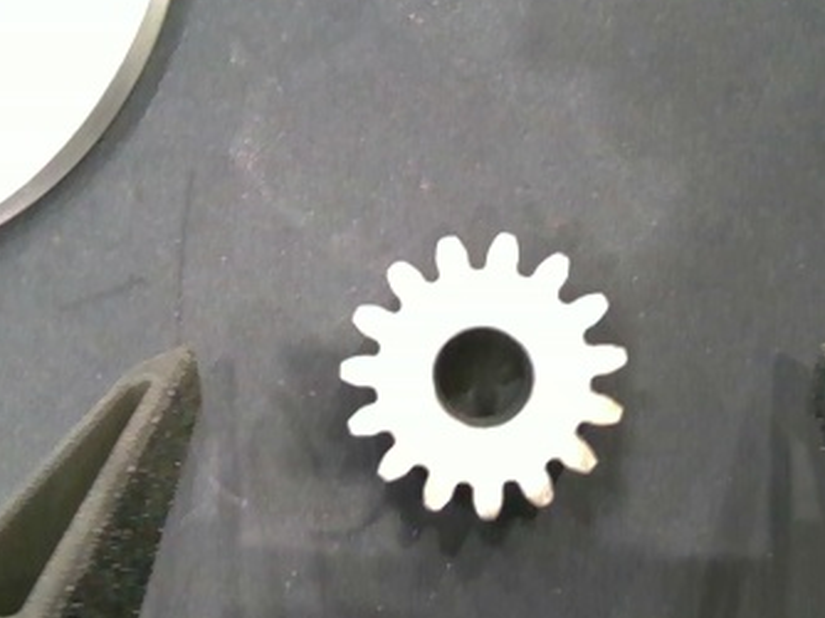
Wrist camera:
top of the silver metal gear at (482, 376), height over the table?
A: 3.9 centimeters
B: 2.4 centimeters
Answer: B
